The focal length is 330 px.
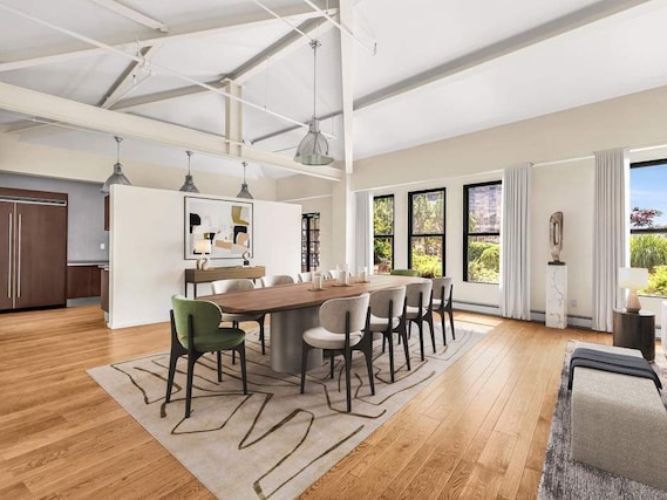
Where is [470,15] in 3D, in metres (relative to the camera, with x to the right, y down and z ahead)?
(1.56, -2.67, 3.74)

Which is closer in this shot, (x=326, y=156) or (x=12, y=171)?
(x=326, y=156)

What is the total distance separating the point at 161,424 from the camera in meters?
2.28

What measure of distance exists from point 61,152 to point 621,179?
9.45 metres

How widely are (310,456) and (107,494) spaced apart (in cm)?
101

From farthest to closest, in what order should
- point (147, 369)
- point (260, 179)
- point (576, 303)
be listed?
point (260, 179)
point (576, 303)
point (147, 369)

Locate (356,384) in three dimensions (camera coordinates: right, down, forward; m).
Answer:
(0.21, 1.20, 2.95)

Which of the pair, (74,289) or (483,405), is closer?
(483,405)

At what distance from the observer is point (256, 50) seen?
4.69 m

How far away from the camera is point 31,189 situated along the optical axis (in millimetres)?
6670

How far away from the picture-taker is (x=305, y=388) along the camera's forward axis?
2853mm

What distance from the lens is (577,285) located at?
5.05m

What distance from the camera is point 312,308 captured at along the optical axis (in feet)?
11.1

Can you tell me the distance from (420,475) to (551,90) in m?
5.25

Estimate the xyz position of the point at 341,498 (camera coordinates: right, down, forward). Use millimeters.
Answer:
(41, 1208, 1612)

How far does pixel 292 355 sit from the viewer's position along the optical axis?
10.5 ft

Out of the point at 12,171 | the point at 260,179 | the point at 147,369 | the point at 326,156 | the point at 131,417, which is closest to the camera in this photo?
the point at 131,417

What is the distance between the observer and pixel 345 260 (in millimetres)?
7968

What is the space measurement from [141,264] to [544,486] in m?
5.75

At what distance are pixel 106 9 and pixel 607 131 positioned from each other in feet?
20.8

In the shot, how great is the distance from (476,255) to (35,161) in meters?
8.41

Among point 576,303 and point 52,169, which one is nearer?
point 576,303

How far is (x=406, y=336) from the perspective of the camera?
320 centimetres
